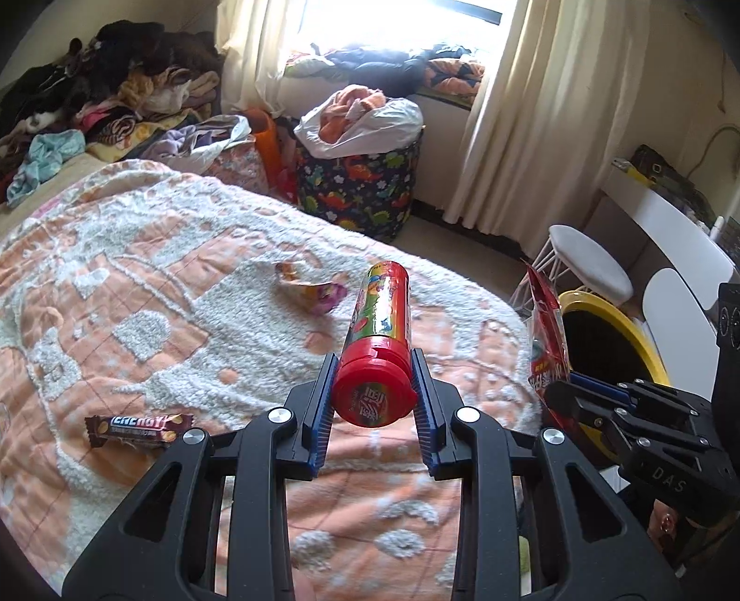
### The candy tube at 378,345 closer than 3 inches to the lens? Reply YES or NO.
NO

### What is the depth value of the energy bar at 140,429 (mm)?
118

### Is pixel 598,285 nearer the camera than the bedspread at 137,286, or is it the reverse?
bedspread at 137,286

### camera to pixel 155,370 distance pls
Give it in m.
0.165

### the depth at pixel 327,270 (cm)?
29.1

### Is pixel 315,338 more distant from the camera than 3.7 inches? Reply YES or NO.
YES

